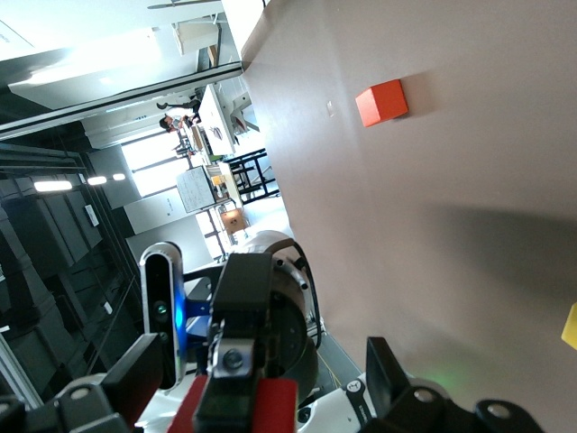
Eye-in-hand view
**Question:** If I'm looking through this camera, how far away is the spot at [467, 310]?
**Answer:** 52.5 cm

**Question:** The spot at [222, 66] is how far from the camera?
**Answer:** 119.3 cm

**Question:** Is the spot at [227, 273] in front of the spot at [410, 68], as seen from the camera? Yes or no?
**Answer:** yes

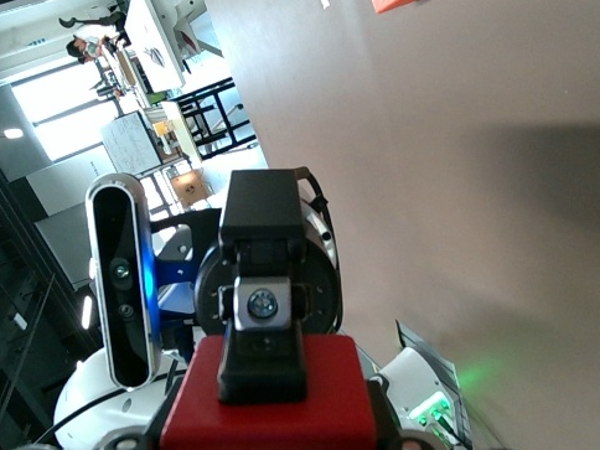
**Question:** If I'm looking through this camera, how far away is the spot at [458, 234]?
**Answer:** 63.2 cm

**Question:** The spot at [148, 298] is how far from the camera?
**Answer:** 29.4 cm

**Question:** Is the spot at [392, 283] in front of the spot at [554, 136], as seen from the camera? Yes or no?
**Answer:** no

